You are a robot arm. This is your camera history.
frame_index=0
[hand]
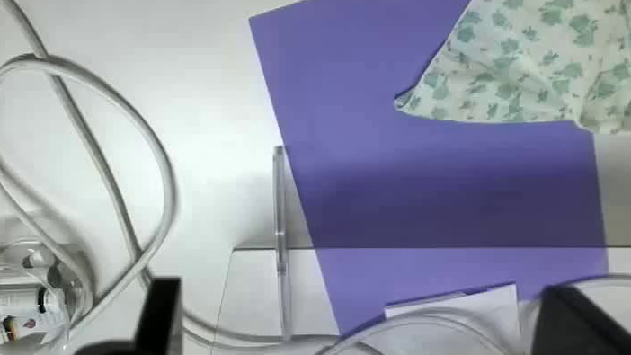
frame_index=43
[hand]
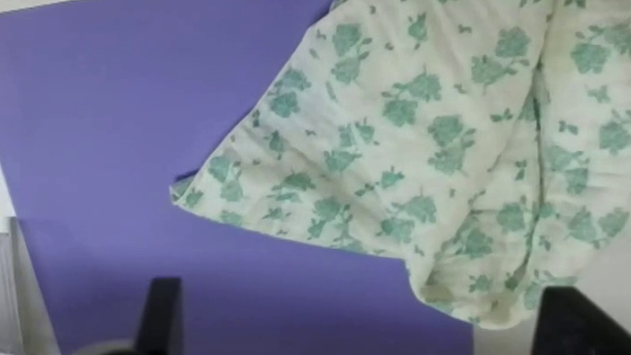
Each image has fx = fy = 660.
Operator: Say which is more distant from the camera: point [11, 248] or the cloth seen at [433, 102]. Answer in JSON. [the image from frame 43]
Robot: {"result": "point [11, 248]"}
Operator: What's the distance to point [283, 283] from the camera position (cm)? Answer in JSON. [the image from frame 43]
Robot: {"result_cm": 37.9}
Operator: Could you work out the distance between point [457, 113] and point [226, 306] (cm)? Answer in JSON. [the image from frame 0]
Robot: {"result_cm": 28.8}
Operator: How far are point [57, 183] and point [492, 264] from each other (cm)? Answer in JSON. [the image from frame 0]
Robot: {"result_cm": 42.3}
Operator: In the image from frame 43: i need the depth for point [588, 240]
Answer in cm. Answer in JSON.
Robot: {"result_cm": 29.6}
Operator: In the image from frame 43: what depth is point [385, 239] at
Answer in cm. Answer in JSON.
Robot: {"result_cm": 33.7}
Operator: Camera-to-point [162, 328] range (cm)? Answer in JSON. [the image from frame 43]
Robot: {"result_cm": 12.7}
